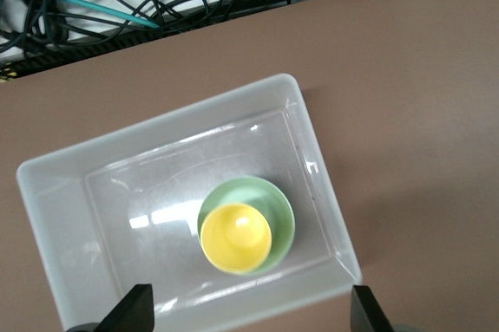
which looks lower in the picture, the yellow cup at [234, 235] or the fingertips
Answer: the fingertips
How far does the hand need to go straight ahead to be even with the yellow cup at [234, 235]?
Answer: roughly 8.4 inches
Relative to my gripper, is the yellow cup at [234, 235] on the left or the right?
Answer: left
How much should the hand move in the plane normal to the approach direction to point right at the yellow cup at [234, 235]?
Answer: left 1.3 inches and down 0.8 inches
